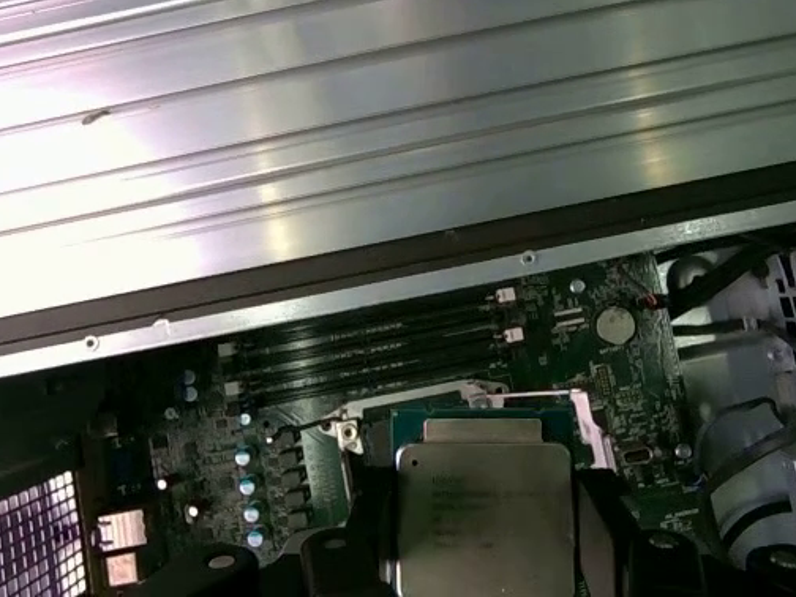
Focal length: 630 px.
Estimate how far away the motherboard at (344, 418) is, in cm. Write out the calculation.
Real span ≈ 30.4 cm
Endpoints: (99, 438), (682, 392)
Span in the image = √((682 − 99)² + (438 − 392)²) = 585 px
Depth = focal length × real span / span in the image = 630 × 30.4 / 585 = 32.7 cm
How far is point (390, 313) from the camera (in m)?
0.337
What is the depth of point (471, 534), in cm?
14.9
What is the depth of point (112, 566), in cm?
30.0
